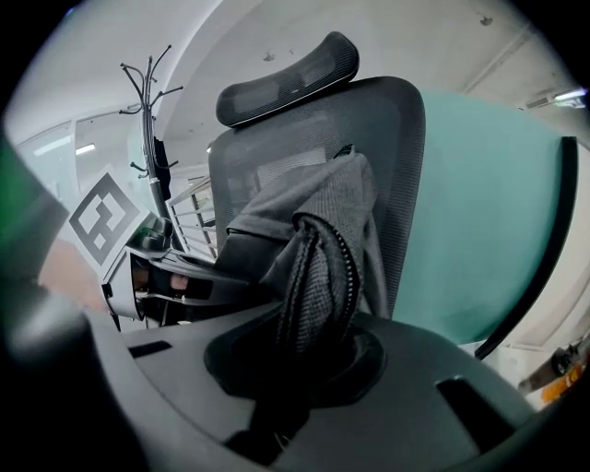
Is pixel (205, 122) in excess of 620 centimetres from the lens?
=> No.
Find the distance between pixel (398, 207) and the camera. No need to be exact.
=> 17 centimetres.
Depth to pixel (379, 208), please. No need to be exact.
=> 19 centimetres.
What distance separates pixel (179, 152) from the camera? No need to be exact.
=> 293 centimetres.
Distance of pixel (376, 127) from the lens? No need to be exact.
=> 17 centimetres.
